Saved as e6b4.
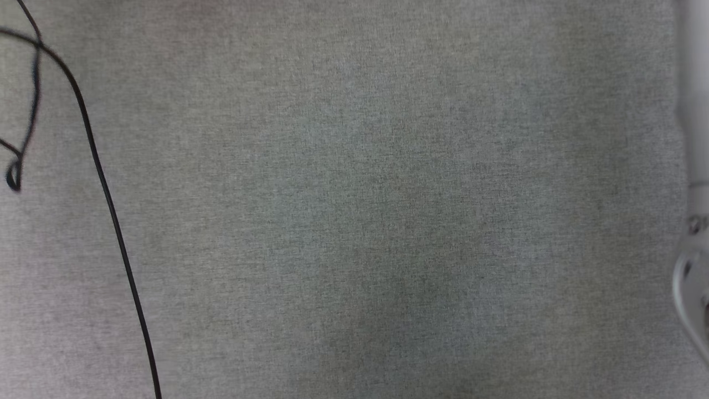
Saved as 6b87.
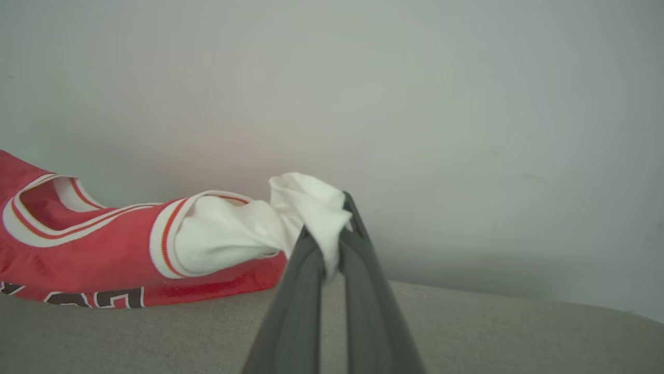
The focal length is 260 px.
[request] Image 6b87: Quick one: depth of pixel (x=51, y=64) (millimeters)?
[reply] 255 mm
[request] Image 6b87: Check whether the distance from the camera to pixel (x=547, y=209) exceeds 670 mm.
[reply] No
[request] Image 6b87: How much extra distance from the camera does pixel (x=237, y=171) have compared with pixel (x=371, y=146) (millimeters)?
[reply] 50 mm
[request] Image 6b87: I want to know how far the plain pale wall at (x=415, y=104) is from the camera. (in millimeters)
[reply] 237 mm
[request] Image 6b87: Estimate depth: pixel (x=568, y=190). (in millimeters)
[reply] 276 mm
